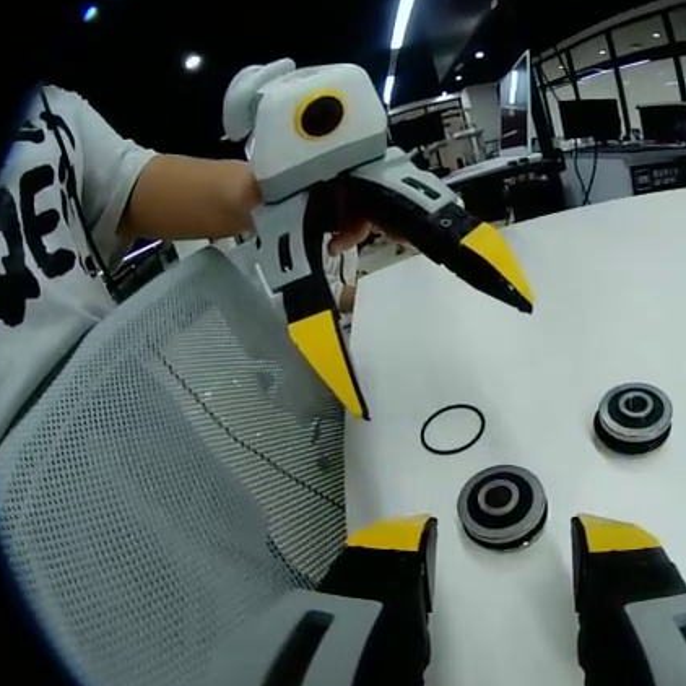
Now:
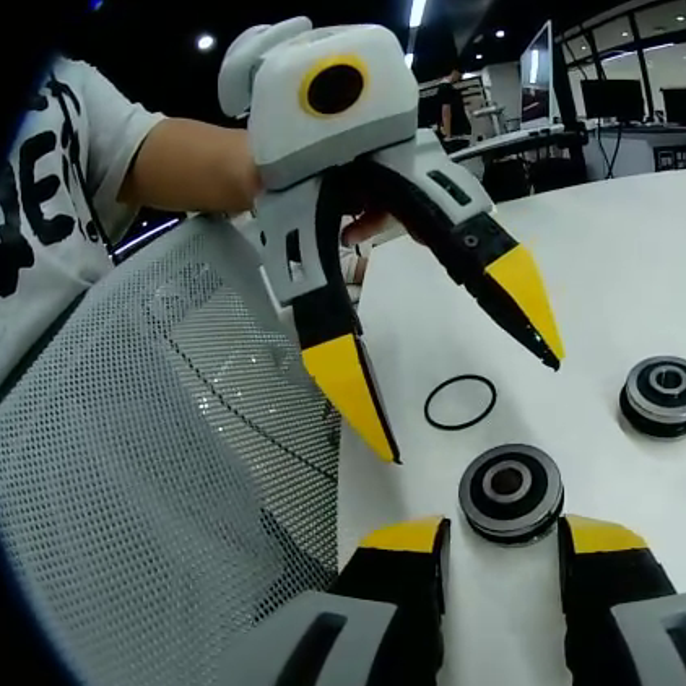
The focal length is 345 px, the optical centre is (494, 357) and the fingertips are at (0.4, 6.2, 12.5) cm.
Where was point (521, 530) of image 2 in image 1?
[512, 537]
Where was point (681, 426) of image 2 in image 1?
[649, 444]
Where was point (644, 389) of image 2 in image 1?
[614, 413]
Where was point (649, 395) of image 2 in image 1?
[619, 419]
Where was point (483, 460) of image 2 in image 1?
[478, 479]
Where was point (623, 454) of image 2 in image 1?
[597, 469]
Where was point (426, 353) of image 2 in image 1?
[418, 381]
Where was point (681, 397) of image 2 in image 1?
[648, 419]
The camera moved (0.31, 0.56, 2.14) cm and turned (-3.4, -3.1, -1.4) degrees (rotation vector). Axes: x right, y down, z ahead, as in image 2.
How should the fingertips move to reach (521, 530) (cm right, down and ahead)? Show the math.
Match in image 1: (512, 537)
Lens distortion: too large to triangulate
Depth by eye ≈ 11.3 cm
Right of the camera ≈ 1.0 cm
Down from the camera ≈ 6.2 cm
From the fingertips = (right, down, depth) - fingertips = (1.0, 6.2, 11.3) - (0.4, 6.2, 12.5) = (0.6, 0.0, -1.2) cm
Would closing now pinch that exact spot? yes
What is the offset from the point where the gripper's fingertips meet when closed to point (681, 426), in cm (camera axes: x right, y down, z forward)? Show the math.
Match in image 1: (649, 444)
Lens distortion: too large to triangulate
Depth by eye ≈ 13.4 cm
Right of the camera ≈ 8.2 cm
Down from the camera ≈ 3.0 cm
From the fingertips = (right, down, depth) - fingertips = (8.2, 3.0, 13.4) - (0.4, 6.2, 12.5) = (7.8, -3.2, 0.9) cm
Would closing now pinch that exact spot? no
